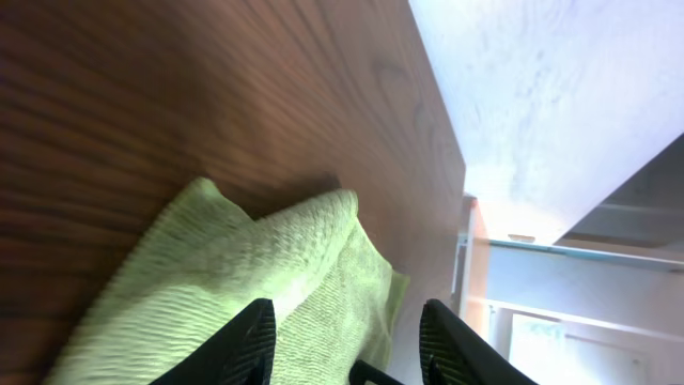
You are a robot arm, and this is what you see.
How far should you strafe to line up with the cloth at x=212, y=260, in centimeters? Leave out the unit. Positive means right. -5.0
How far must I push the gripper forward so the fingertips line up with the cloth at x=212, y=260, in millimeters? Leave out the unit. 37
